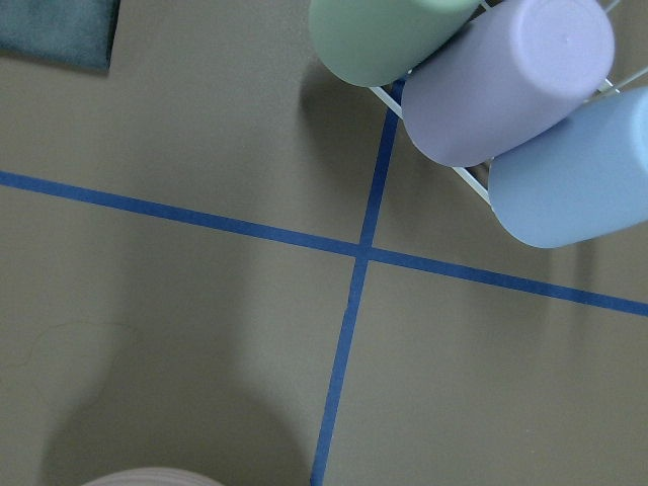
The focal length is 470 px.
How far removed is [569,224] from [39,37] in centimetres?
37.6

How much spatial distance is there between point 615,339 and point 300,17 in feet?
1.158

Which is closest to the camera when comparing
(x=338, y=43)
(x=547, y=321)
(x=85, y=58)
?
(x=338, y=43)

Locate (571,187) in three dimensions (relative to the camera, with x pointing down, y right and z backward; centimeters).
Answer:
(-2.8, 12.7, -24.2)

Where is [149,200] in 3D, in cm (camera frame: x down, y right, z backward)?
(-3.0, -13.2, -35.1)

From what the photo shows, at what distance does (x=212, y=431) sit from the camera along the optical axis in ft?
1.165

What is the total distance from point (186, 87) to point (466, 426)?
0.338 metres

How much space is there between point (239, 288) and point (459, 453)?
21.4cm

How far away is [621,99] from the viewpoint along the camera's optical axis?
220 millimetres

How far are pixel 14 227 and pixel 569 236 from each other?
1.243 ft

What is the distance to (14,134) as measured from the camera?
345 mm

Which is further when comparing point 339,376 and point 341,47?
point 339,376

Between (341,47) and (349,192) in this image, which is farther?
(349,192)

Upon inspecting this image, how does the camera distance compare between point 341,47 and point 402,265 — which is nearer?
point 341,47

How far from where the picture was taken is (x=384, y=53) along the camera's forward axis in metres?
0.252

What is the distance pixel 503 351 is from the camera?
0.367 m

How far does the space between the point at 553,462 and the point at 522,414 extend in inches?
1.82

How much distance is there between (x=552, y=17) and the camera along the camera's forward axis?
0.672 feet

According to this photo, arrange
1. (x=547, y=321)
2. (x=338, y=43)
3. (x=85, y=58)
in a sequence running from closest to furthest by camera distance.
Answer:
(x=338, y=43) → (x=85, y=58) → (x=547, y=321)

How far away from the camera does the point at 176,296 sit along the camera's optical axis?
1.158ft

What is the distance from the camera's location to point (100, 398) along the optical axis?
1.149ft

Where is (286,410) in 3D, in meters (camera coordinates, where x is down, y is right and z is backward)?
(0.129, -0.030, -0.358)

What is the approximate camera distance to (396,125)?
36.1 cm
